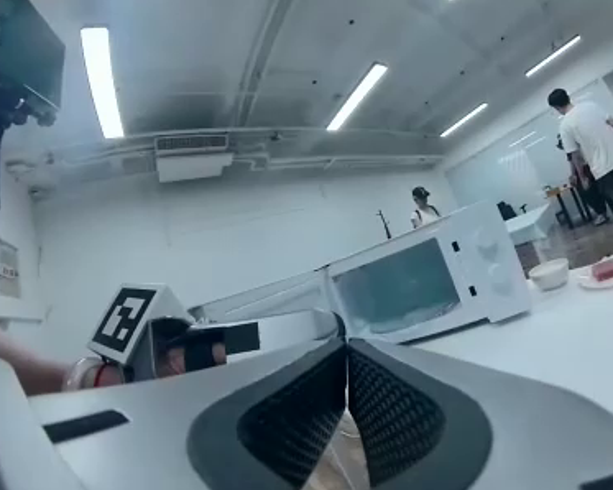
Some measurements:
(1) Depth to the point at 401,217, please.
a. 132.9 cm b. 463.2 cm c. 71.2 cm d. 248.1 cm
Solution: b
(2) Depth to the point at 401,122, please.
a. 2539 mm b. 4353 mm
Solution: b
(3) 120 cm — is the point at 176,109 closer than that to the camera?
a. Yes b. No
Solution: b
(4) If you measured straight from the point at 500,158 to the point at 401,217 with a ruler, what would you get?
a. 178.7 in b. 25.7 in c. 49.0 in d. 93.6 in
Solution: d
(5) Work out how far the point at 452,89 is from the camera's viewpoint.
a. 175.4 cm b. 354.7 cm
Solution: b
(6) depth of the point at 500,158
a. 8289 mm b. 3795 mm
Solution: b
